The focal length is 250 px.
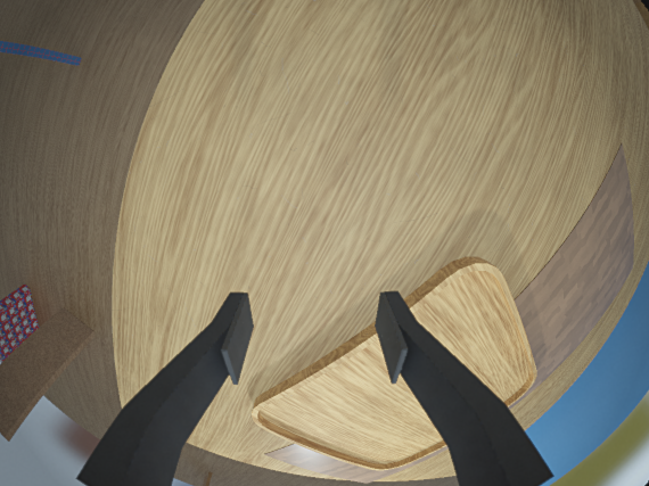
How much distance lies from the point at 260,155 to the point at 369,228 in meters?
0.078

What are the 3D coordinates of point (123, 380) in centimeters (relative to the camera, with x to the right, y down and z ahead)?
(-23.9, 16.5, 20.5)

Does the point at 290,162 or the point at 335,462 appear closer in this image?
the point at 290,162

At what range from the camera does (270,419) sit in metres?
0.214

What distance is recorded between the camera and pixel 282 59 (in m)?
0.118

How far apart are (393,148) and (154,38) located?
1220 millimetres

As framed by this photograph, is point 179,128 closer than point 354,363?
Yes

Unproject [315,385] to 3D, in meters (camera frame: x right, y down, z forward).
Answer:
(-0.006, 0.122, 0.195)

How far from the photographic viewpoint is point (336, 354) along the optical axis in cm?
17.8

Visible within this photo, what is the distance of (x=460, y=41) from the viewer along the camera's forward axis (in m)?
0.113

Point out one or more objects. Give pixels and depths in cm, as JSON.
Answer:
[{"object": "tray", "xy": [385, 412], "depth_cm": 21.6}]

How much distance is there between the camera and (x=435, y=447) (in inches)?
10.01

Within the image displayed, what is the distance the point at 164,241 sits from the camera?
0.496ft

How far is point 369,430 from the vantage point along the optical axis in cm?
22.8

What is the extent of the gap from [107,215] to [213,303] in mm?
1214

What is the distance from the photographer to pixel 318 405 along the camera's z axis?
20.6 cm

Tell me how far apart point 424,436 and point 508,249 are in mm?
257

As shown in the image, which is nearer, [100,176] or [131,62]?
[131,62]
